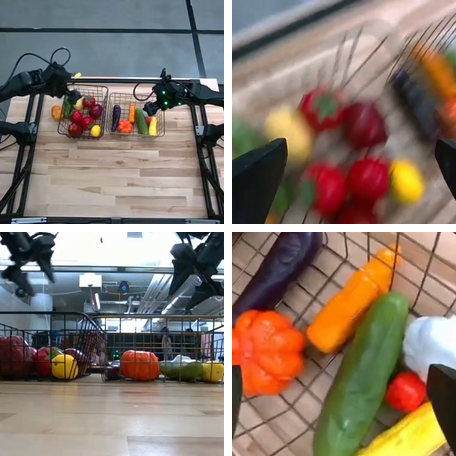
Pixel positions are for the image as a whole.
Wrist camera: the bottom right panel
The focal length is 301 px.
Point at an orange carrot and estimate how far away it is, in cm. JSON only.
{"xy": [357, 298], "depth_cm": 27.4}
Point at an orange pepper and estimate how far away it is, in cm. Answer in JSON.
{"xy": [262, 352], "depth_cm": 26.3}
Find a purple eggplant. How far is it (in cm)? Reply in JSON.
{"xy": [278, 269], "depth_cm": 30.0}
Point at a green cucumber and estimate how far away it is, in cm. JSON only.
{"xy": [362, 381], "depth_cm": 25.3}
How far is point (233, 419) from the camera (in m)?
0.096
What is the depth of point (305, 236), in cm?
29.5
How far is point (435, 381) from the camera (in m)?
0.102
